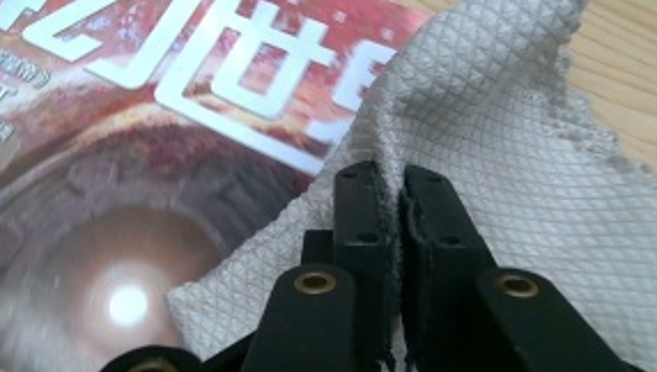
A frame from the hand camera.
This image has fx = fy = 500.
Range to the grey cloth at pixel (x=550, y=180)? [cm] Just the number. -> 10.9
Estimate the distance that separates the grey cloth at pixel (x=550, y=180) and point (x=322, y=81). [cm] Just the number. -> 6.5
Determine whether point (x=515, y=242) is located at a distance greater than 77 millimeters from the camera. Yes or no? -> yes
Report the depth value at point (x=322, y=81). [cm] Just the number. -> 14.0
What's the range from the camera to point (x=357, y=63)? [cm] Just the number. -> 14.2
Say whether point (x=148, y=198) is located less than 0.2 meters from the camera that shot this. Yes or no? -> yes
